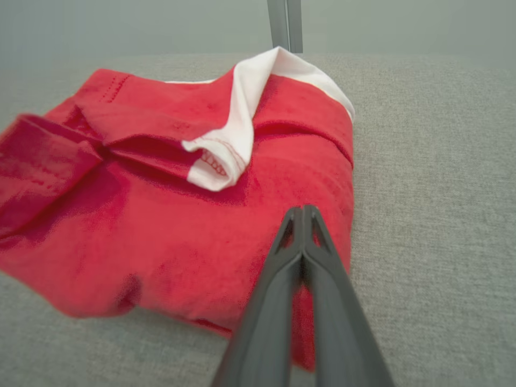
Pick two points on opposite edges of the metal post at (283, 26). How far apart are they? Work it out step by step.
True size ≈ 7.2 cm
Edge pixels: (270, 27), (302, 26)
Apparent size = √((302 - 270)² + (27 - 26)²) = 32 px
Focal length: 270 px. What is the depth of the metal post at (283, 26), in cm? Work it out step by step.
Depth = focal length × true size / apparent size = 270 × 7.2 / 32 = 60.8 cm
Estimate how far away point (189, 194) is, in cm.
11.1
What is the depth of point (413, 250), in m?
0.13
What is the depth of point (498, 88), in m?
0.23
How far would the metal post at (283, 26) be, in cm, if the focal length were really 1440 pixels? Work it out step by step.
Depth = focal length × true size / apparent size = 1440 × 7.2 / 32 = 324.0 cm
